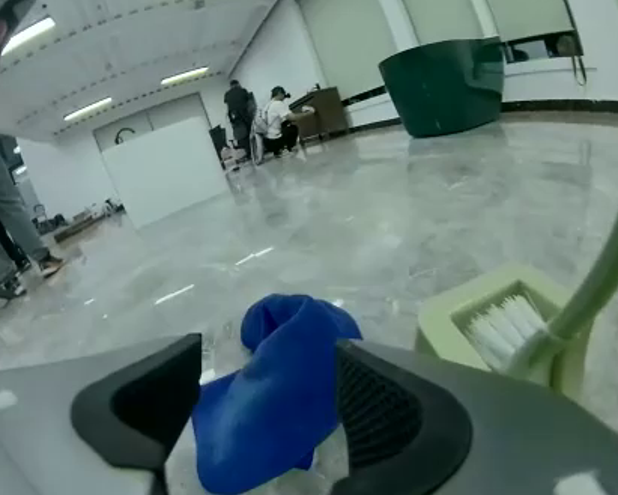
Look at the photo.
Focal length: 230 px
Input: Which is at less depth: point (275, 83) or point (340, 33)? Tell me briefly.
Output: Measured from the camera, the closer of point (275, 83) and point (340, 33) is point (340, 33).
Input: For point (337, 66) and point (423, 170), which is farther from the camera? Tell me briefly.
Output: Of point (337, 66) and point (423, 170), the camera is farther from point (337, 66).
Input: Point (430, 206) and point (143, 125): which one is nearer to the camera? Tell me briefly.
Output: Comparing point (430, 206) with point (143, 125), the nearer to the camera is point (430, 206).
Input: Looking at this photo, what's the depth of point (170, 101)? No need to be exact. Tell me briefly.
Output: From where the picture was taken, point (170, 101) is about 4.7 m away.
